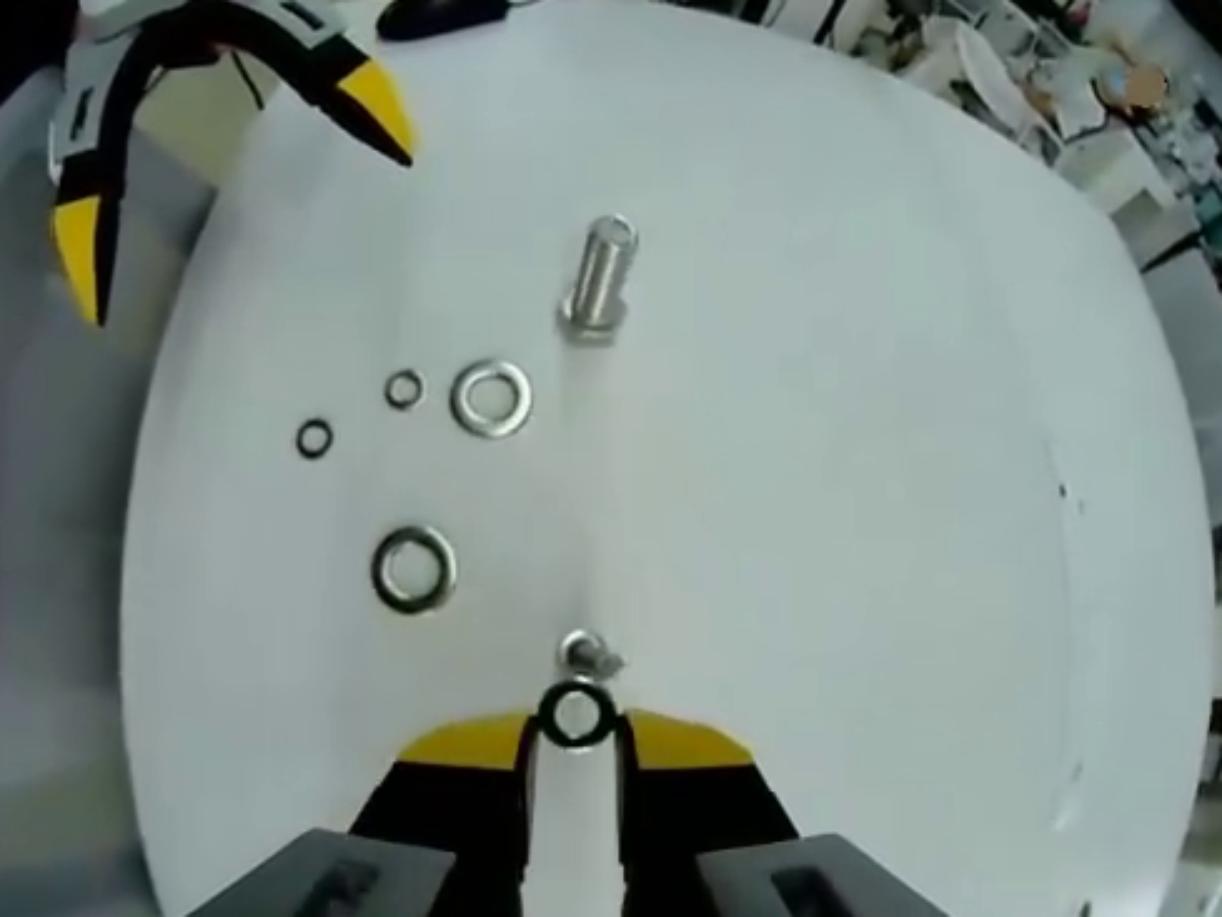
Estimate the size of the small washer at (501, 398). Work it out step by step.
Actual size: about 3.6 cm
Edge pixels: (451, 398), (532, 398)
Size in the image = 532 - 451 = 81 px
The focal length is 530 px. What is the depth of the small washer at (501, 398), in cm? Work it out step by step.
Depth = focal length * actual size / size in the image = 530 * 3.6 / 81 = 23.6 cm
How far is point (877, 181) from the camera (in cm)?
30.7
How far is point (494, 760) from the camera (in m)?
0.082
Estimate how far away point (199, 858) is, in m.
0.164
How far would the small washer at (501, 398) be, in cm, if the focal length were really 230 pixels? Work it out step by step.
Depth = focal length * actual size / size in the image = 230 * 3.6 / 81 = 10.2 cm
